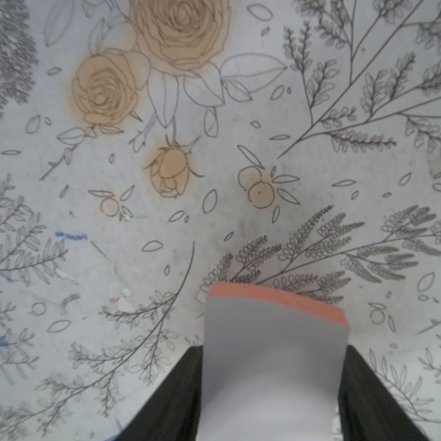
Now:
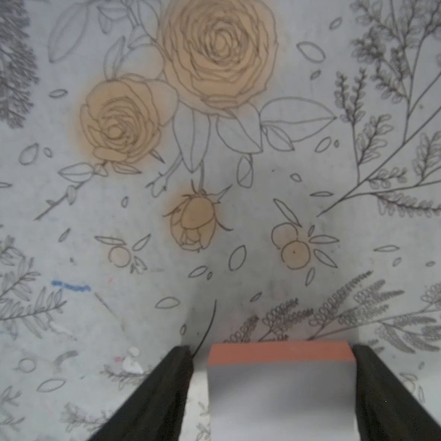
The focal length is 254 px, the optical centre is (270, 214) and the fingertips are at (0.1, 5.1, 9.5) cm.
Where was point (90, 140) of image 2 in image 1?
[81, 107]
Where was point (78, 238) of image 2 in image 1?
[75, 193]
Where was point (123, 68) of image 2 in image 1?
[104, 44]
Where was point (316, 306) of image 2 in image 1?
[283, 242]
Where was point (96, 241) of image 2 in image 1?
[89, 194]
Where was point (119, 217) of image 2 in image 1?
[107, 172]
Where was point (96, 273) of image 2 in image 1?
[91, 223]
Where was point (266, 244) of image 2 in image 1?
[234, 187]
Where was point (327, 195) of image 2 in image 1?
[284, 137]
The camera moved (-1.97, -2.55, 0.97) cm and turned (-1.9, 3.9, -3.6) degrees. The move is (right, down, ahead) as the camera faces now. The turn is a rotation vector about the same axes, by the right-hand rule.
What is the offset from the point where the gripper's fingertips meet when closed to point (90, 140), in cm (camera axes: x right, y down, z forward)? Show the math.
Same point in image 1: (81, 107)
Lens distortion: small
Without the rotation = (81, 107) rotated by (1.9, -3.9, 3.6) degrees = (57, 77)
Parallax in y = 77 - 140 = -63 px
Pixels from centre = 77 - 214 = -137 px
Depth = (focal length · move down - pixels from centre · move ahead) / parallax = (254 · (-2.55) - (-137) · 0.97) / (-63) = (-647.7 - (-132.89)) / (-63) = -514.81 / (-63) = 8.2 cm
Right of the camera ≈ -5.8 cm
Down from the camera ≈ -2.2 cm
Offset = (right, down, depth) - fingertips = (-5.8, -2.2, 8.2) - (0.1, 5.1, 9.5) = (-5.9, -7.3, -1.3) cm
Is that point where the fingertips would close? no
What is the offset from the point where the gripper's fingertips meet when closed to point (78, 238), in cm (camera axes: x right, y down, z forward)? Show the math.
Same point in image 1: (75, 193)
Lens distortion: small
Without the rotation = (75, 193) rotated by (1.9, -3.9, 3.6) degrees = (47, 169)
Parallax in y = 169 - 238 = -69 px
Pixels from centre = 169 - 214 = -45 px
Depth = (focal length · move down - pixels from centre · move ahead) / parallax = (254 · (-2.55) - (-45) · 0.97) / (-69) = (-647.7 - (-43.65)) / (-69) = -604.05 / (-69) = 8.8 cm
Right of the camera = (x - centre x) · depth / focal length = (78 - 270) · 8.8 / 254 = -6.7 cm
Down from the camera = (y - centre y) · depth / focal length = (238 - 214) · 8.8 / 254 = 0.8 cm
Offset = (right, down, depth) - fingertips = (-6.7, 0.8, 8.8) - (0.1, 5.1, 9.5) = (-6.8, -4.3, -0.7) cm
Is that point where the fingertips would close? no
